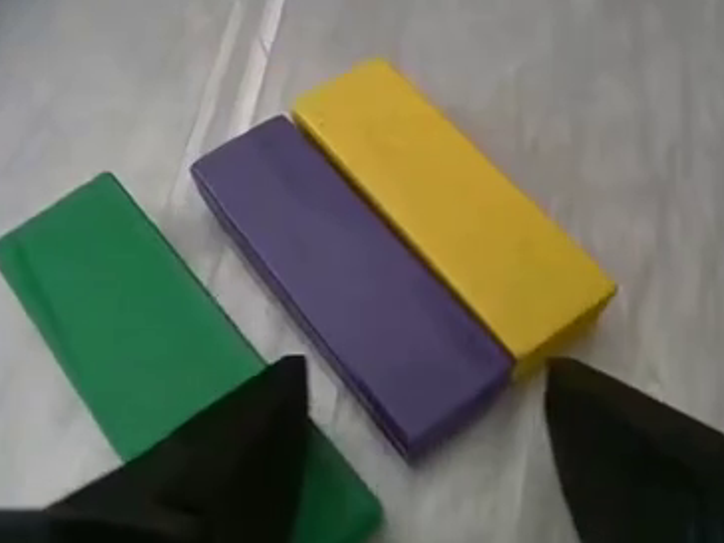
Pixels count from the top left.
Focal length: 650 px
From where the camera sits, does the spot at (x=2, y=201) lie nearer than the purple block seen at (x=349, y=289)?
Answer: no
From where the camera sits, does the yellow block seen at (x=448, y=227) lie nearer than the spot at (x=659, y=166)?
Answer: yes
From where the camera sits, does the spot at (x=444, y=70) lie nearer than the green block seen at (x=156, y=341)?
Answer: no
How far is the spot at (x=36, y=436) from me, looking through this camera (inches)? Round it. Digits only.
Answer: 5
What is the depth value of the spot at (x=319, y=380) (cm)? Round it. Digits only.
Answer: 13
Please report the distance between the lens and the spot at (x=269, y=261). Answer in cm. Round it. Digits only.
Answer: 13
